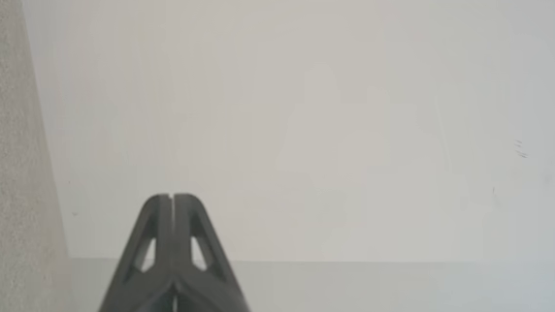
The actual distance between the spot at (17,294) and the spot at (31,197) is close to 7.9 centimetres.
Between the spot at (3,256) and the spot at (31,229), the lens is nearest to the spot at (3,256).
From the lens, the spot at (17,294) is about 33.3 centimetres away.
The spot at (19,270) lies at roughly 33.8 centimetres from the camera.
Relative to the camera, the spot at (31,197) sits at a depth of 36.8 centimetres.
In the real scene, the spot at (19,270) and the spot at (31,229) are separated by 4.1 centimetres, point to point.
